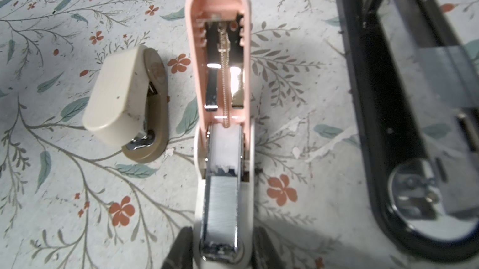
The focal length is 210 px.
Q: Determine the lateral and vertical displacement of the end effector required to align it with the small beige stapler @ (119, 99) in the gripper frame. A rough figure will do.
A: Left by 47 mm / up by 51 mm
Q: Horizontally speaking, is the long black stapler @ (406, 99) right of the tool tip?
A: Yes
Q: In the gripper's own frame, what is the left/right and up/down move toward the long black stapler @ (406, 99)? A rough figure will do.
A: Right by 77 mm / up by 55 mm
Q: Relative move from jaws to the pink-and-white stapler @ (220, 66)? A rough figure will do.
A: Left by 0 mm / up by 67 mm / forward by 21 mm
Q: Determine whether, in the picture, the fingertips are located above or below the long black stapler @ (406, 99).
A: Below
